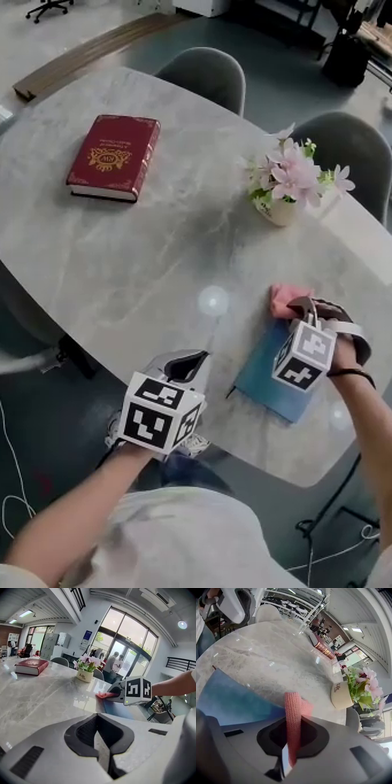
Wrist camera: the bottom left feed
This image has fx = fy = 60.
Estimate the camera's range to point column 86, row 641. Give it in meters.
2.36 m
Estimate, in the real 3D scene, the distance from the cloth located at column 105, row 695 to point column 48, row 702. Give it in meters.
0.22 m
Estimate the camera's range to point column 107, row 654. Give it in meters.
2.73 m
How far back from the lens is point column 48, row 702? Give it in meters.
0.15 m
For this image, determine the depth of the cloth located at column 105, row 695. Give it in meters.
0.26 m
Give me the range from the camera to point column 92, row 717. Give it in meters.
0.09 m
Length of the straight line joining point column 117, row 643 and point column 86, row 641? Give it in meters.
1.66 m
